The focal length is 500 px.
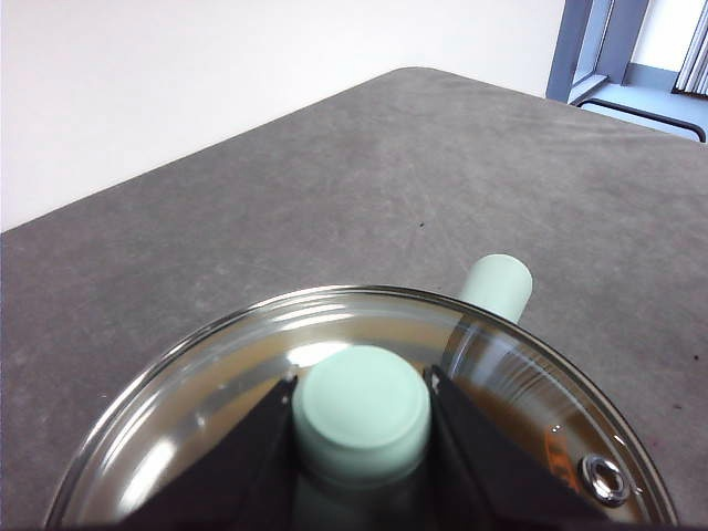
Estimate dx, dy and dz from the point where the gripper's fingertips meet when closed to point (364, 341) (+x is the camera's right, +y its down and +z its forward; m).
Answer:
(0.000, -0.004, 0.047)

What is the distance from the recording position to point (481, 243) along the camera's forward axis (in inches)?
18.11

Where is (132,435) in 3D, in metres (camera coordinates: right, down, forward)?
(-0.065, 0.048, 0.143)

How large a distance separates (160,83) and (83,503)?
49.0 centimetres

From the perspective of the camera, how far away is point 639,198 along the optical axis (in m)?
0.518

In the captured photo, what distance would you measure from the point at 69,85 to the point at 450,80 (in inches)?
20.46

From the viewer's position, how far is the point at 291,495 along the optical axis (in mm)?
102

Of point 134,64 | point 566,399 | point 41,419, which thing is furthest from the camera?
point 134,64

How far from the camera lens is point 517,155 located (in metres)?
0.587

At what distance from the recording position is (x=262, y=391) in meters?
0.159

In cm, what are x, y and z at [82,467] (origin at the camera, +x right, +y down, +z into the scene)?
(-7.4, 5.3, 13.3)

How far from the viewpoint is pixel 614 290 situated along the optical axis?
0.412 metres

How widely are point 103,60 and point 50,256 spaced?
0.625 ft

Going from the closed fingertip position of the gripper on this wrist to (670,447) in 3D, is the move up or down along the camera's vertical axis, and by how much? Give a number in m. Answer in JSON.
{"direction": "down", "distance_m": 0.081}

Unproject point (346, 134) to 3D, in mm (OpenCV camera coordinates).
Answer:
(-19, -165, 629)

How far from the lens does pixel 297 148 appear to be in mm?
600

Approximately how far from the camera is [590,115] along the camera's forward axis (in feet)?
2.205

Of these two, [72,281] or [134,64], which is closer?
[72,281]

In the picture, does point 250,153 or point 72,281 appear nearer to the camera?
point 72,281

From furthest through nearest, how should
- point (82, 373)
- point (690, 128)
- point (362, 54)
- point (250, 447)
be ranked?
point (690, 128)
point (362, 54)
point (82, 373)
point (250, 447)

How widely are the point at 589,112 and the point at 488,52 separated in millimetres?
402

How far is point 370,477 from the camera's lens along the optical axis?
9.8 cm

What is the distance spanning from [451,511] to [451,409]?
0.017m

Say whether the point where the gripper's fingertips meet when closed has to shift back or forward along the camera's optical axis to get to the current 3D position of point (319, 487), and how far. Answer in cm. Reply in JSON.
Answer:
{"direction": "back", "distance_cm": 2.2}

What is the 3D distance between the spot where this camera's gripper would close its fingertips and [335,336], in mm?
47

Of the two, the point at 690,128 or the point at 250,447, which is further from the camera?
the point at 690,128

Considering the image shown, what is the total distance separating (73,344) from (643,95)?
3.170 metres
